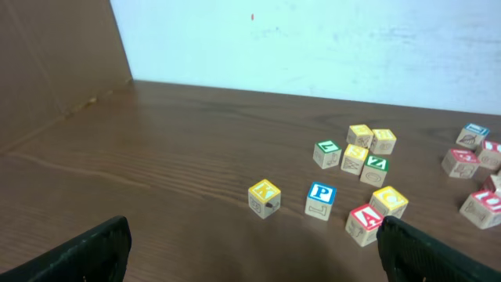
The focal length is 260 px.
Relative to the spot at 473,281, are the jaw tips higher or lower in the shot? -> higher
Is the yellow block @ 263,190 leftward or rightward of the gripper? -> right
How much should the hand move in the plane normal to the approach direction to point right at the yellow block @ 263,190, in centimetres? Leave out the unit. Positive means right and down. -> [1.4, 12.1]
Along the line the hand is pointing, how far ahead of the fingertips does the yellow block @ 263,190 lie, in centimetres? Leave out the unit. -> 18.5
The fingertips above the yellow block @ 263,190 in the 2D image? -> no
